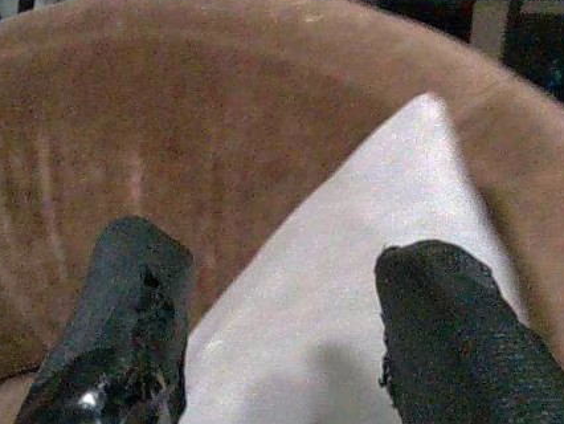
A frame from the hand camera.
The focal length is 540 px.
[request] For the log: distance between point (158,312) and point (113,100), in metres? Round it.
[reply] Looks like 0.43 metres.
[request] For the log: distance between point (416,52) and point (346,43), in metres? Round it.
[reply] Looks like 0.05 metres.
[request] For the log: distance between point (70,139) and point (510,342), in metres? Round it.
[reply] Looks like 0.48 metres.
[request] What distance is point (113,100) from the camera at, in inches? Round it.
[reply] Somewhere near 18 inches.
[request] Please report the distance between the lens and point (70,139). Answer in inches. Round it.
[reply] About 19 inches from the camera.
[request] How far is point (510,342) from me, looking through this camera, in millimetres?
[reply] Approximately 68 millimetres.
